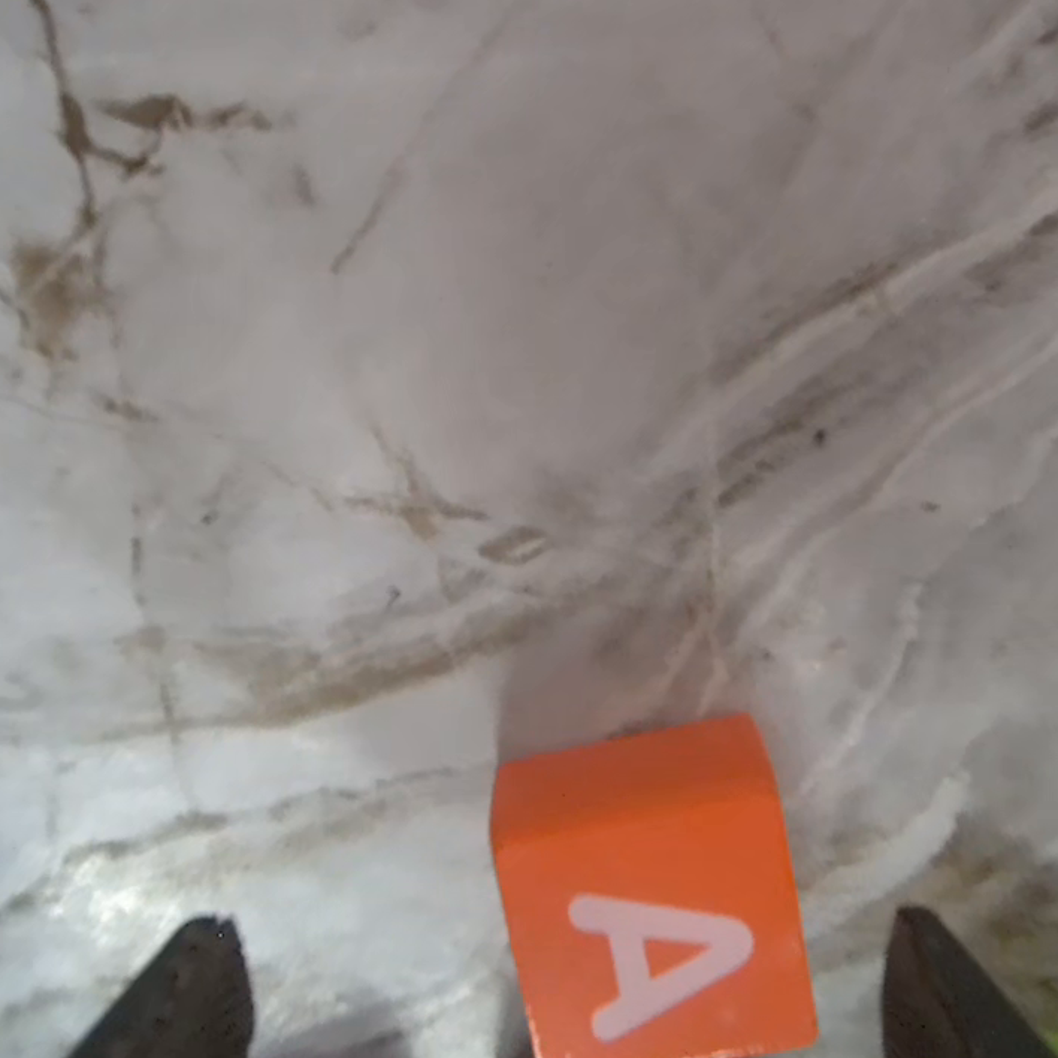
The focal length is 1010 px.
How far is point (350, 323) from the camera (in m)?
0.111
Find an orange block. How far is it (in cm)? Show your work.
Location: (637, 830)
Endpoints: (508, 933), (792, 876)
Span in the image = sqrt((792 - 508)**2 + (933 - 876)**2) = 290 px
True span ~ 3.0 cm
Distance = focal length * true span / span in the image = 1010 * 3.0 / 290 = 10.4 cm
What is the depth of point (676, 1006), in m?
0.104
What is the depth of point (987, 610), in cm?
11.4
